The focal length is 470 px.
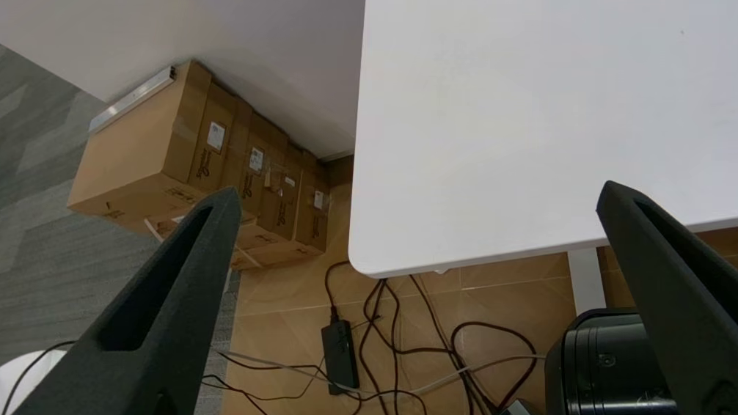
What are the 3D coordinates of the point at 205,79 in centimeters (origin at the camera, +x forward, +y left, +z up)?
(118.8, 40.0, 31.4)

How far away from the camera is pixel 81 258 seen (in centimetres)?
248.0

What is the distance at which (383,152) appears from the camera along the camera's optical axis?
1.657 ft

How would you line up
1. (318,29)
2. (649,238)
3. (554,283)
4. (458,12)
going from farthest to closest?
(554,283), (318,29), (458,12), (649,238)

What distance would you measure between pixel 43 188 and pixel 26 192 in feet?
0.84

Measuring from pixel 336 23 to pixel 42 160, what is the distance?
3178mm

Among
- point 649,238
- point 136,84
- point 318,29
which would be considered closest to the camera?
point 649,238

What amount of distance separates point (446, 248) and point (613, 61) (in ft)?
0.71

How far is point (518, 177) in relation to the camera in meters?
0.41

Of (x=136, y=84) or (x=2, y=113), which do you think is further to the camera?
(x=2, y=113)

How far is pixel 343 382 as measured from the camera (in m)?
1.28

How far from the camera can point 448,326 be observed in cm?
119.2

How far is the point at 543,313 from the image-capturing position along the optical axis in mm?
1075

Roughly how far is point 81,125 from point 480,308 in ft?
9.97

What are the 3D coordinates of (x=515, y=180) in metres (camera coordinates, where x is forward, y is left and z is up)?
(0.406, -0.127, 0.023)

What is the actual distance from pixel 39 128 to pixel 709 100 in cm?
420.6

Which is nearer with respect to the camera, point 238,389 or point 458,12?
point 458,12

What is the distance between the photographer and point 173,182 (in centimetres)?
107.0

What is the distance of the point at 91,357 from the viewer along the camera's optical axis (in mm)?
74

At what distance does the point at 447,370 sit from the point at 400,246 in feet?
2.65

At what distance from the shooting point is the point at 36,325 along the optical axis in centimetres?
248.2

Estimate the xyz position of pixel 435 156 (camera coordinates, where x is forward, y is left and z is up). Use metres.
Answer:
(0.465, -0.066, 0.050)
